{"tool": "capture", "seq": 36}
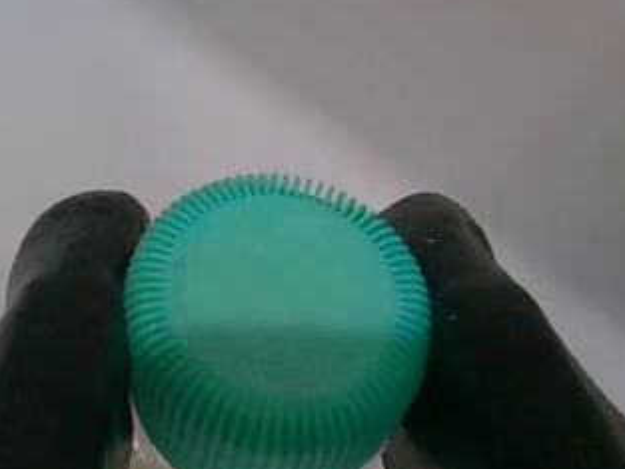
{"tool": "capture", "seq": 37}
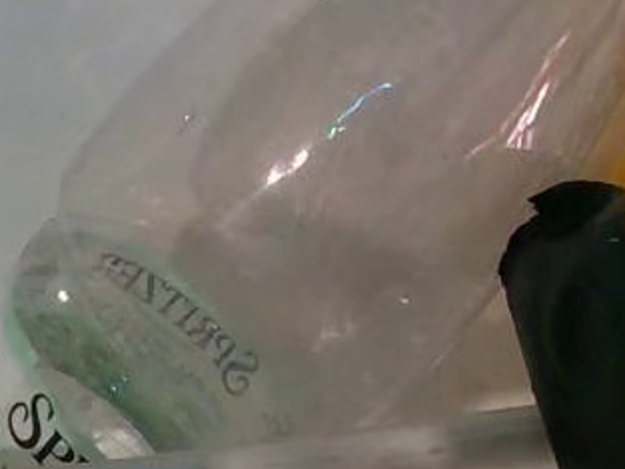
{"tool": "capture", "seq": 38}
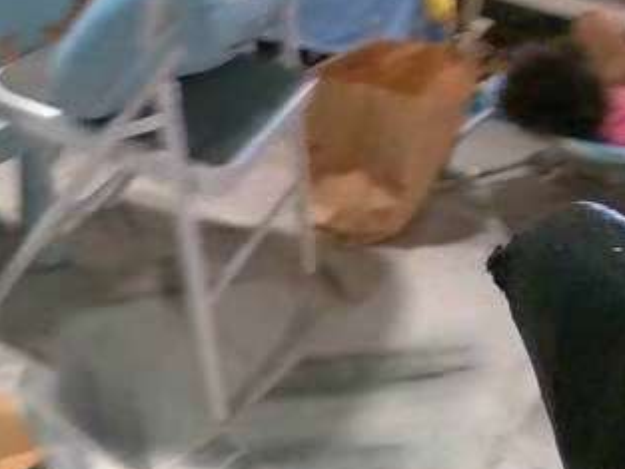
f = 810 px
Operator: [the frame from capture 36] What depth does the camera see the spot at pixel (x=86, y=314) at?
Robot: Roughly 0.071 m.
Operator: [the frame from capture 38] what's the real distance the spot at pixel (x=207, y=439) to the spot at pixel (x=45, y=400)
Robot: Straight line: 0.245 m.
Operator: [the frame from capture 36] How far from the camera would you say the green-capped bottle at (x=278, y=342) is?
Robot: The green-capped bottle at (x=278, y=342) sits about 0.076 m away.
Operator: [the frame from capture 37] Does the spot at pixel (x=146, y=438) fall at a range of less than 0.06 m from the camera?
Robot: No.
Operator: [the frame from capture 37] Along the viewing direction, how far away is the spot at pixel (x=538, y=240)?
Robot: 0.097 m or so.
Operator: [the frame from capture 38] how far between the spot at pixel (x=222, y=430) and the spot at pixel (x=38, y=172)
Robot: 0.524 m or so.
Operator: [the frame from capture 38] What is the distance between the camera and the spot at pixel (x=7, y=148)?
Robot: 1.204 m or so.
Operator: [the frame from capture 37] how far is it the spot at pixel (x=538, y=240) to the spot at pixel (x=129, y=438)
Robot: My estimate is 0.062 m.
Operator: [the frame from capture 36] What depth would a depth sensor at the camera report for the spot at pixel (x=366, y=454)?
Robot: The depth is 0.079 m.
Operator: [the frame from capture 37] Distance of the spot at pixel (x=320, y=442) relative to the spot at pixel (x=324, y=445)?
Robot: Straight line: 0.001 m.
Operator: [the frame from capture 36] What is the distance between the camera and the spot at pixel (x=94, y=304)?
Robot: Somewhere near 0.072 m.
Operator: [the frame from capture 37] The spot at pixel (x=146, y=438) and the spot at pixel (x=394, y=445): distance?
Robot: 0.037 m or so.
